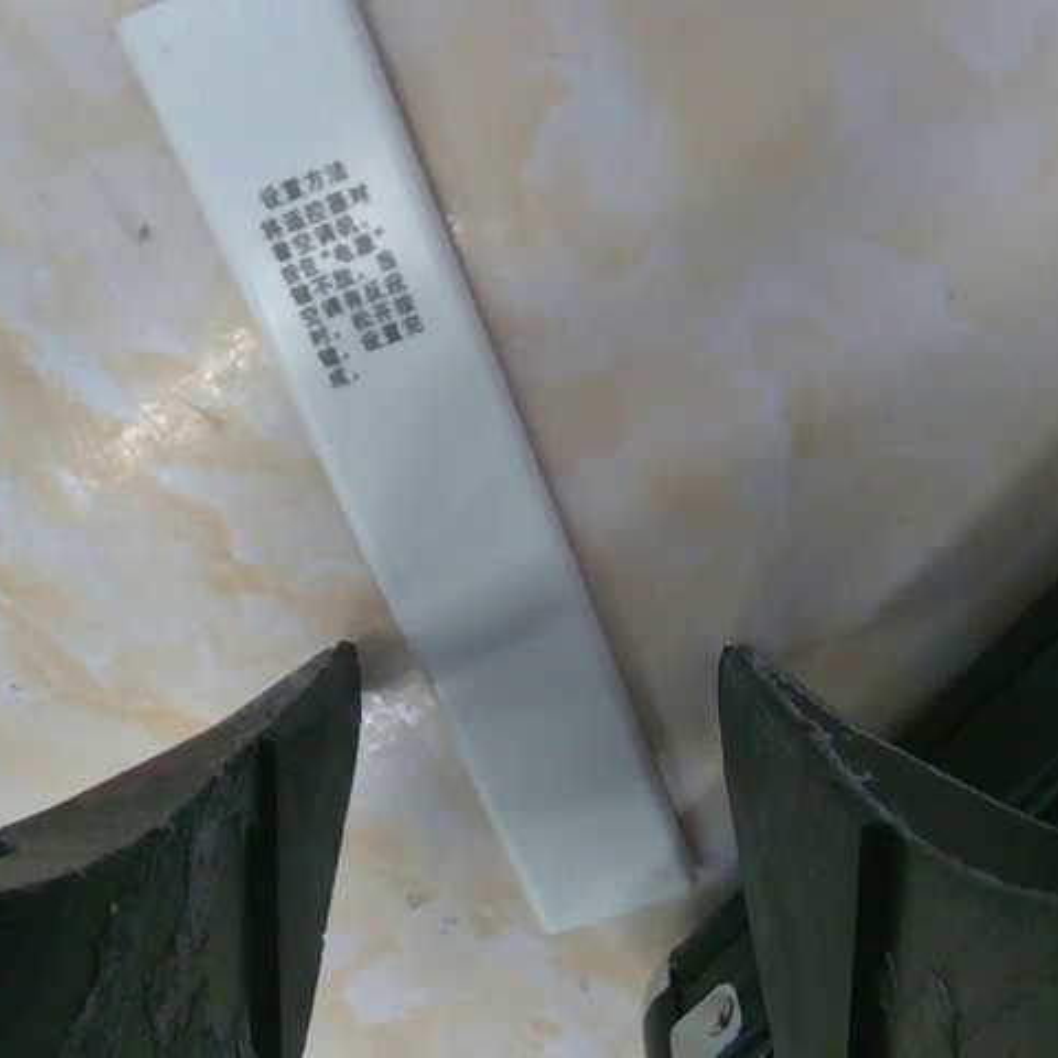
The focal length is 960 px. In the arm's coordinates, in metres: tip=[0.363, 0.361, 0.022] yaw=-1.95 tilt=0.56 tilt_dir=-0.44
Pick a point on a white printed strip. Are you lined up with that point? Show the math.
White printed strip: at (261, 67)
Where the gripper would land: (537, 661)
Error right in the image ≈ -0.036 m
Error up in the image ≈ 0.085 m
Image right, in the arm's axes = (cos(yaw), sin(yaw)) = (cos(-1.95), sin(-1.95)) = (-0.370, -0.929)
Image up, in the arm's axes = (-sin(yaw), cos(yaw)) = (0.929, -0.370)
Move = error right × image right + error up × image up = -0.036 × (-0.370, -0.929) + 0.085 × (0.929, -0.370) = (0.092, 0.002) m
New position = tip + move = (0.363, 0.361) + (0.092, 0.002) = (0.455, 0.363) m
Distance to move = √(0.092² + 0.002²) = 0.092 m
Lined up (within 0.02 m)? 0.092 ≥ 0.02, so no
